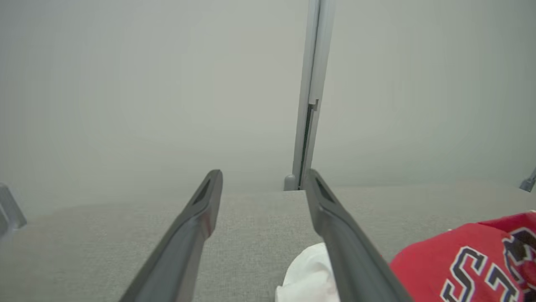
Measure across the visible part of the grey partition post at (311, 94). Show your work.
True span: about 6.7 cm
Edge pixels: (300, 93), (322, 96)
Span in the image = sqrt((322 - 300)^2 + (96 - 93)^2) = 22 px
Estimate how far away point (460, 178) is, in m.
0.81
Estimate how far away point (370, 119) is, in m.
0.67
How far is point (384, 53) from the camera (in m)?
0.59
